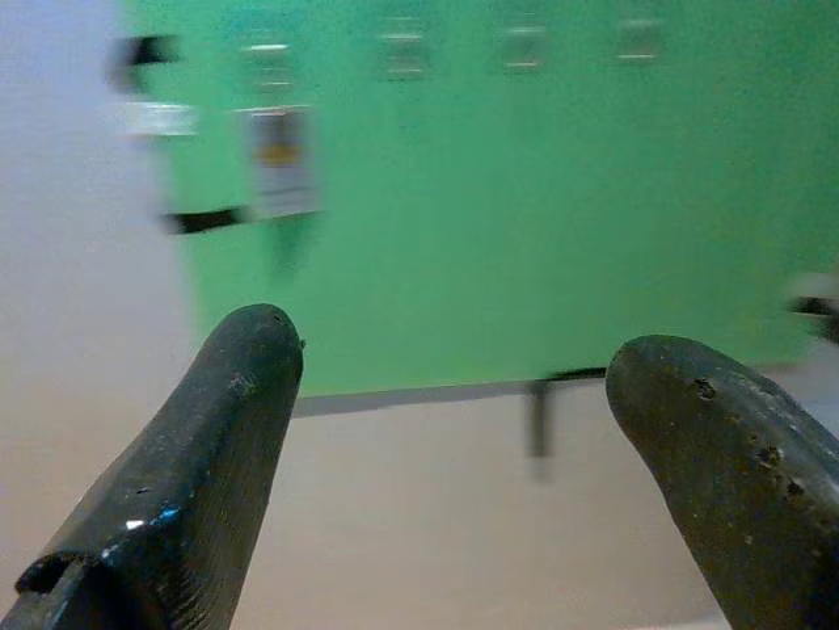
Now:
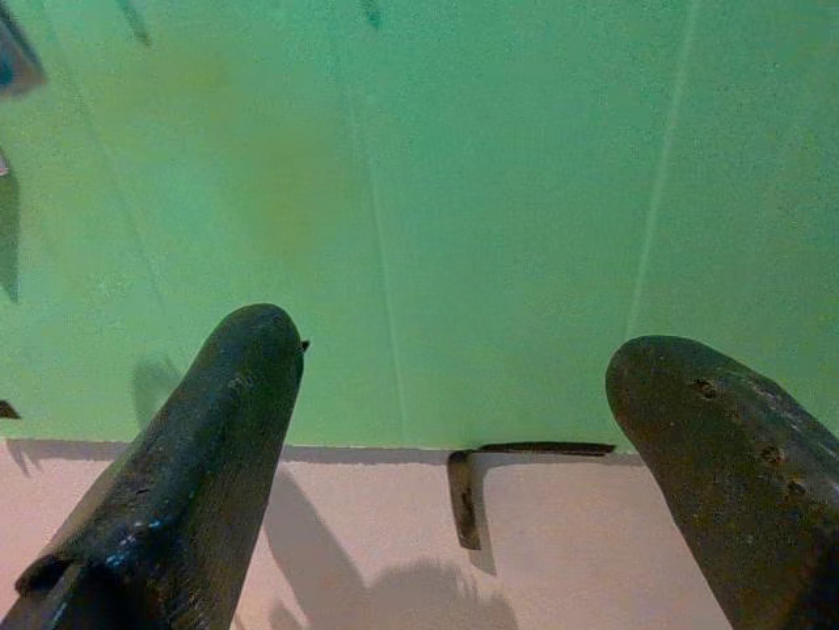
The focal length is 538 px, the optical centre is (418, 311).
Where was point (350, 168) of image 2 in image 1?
[519, 208]
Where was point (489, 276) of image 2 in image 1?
[577, 264]
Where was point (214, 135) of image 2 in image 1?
[455, 190]
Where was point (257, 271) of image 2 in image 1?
[456, 264]
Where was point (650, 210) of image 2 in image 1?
[655, 229]
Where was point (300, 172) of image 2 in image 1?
[494, 209]
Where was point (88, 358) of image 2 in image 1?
[335, 324]
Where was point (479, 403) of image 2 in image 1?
[560, 344]
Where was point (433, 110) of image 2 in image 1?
[563, 181]
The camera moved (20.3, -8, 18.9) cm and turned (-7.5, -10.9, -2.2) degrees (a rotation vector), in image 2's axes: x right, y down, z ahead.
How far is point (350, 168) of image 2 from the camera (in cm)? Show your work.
Match in image 1: (519, 208)
Lens distortion: small
With the camera's turn undone = (519, 208) rotated by (7.5, 10.9, 2.2) degrees = (642, 131)
Disparity in x = 642 − 350 = 292 px
Pixels from centre = 642 − 418 = 224 px
Depth = (focal length × move right − pixels from centre × move ahead) / disparity = (538 × 20.3 − 224 × 18.9) / 292 = (10921.4 − 4233.6) / 292 = 6687.8 / 292 = 22.9 cm
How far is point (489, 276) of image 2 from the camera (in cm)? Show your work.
Match in image 1: (577, 264)
Lens distortion: small
With the camera's turn undone = (577, 264) rotated by (7.5, 10.9, 2.2) degrees = (705, 194)
Disparity in x = 705 − 489 = 216 px
Pixels from centre = 705 − 418 = 287 px
Depth = (focal length × move right − pixels from centre × move ahead) / disparity = (538 × 20.3 − 287 × 18.9) / 216 = (10921.4 − 5424.3) / 216 = 5497.1 / 216 = 25.4 cm
